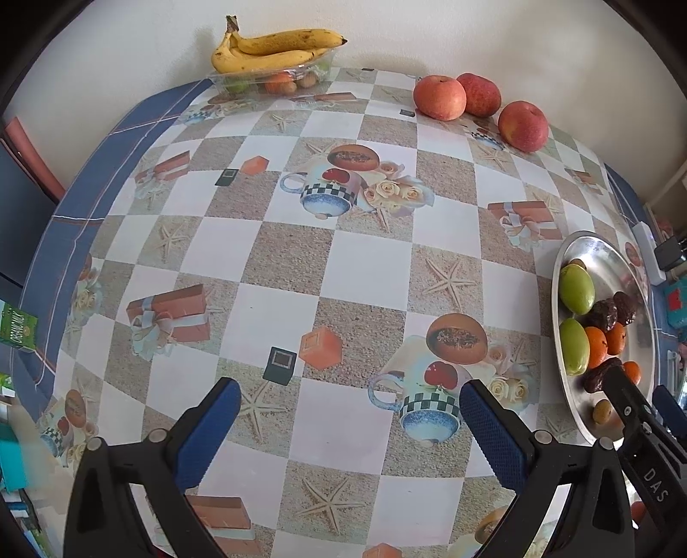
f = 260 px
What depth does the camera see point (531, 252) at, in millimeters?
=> It's 211 mm away.
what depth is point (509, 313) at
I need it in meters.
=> I'd say 0.192 m.
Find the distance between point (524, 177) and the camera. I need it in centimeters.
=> The camera is 23.8 cm from point (524, 177).
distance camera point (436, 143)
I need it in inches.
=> The camera is 9.7 in from point (436, 143).
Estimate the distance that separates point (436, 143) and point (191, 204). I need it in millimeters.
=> That's roughly 271 mm.
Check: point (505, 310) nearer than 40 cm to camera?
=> yes
